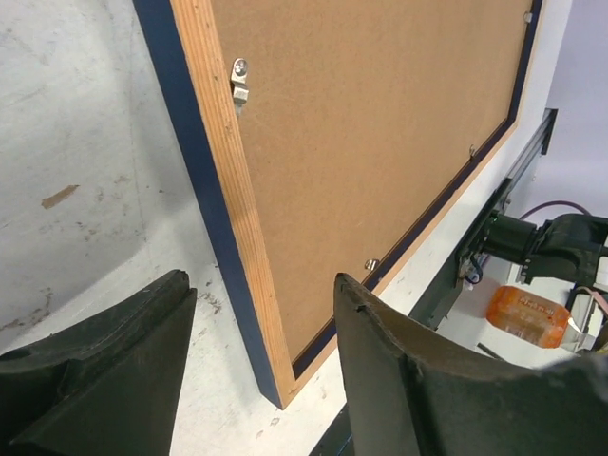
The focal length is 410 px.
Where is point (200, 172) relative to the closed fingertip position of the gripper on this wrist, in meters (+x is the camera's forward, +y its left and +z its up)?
(0.009, 0.024, 0.040)

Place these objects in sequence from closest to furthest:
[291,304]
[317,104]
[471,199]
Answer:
[317,104], [291,304], [471,199]

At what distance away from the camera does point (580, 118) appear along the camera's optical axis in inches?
29.27

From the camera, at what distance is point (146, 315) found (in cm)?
9.7

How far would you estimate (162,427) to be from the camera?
10.8 cm

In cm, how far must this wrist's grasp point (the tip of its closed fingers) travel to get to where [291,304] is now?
10.0

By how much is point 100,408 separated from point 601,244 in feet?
1.98

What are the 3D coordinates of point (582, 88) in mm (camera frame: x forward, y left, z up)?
(712, -461, 231)

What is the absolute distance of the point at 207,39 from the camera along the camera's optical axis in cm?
12.9

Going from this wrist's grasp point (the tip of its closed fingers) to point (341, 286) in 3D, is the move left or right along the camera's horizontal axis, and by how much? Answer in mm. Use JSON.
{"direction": "right", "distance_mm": 28}

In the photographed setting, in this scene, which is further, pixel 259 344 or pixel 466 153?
pixel 466 153

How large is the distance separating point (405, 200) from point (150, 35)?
0.813ft

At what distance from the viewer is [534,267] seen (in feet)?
1.86

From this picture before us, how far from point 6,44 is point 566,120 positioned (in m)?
0.86

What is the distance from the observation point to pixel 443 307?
0.60m

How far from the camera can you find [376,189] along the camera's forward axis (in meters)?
0.29

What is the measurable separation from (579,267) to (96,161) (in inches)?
22.68

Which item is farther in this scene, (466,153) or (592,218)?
(592,218)

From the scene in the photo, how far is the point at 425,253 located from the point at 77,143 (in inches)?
15.13

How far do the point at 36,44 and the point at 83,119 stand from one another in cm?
2.4

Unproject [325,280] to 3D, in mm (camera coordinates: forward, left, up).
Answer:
(272, -13, -35)

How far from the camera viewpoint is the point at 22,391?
49 millimetres

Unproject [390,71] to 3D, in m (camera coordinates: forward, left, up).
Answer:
(0.250, -0.051, 0.093)

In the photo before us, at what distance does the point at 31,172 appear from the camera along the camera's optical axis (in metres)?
0.12

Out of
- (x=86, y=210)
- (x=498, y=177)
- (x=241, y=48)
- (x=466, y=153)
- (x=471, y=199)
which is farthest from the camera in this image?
(x=498, y=177)

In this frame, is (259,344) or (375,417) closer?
(375,417)

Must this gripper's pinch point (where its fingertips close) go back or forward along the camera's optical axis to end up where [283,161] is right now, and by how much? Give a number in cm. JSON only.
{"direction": "forward", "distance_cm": 4.7}
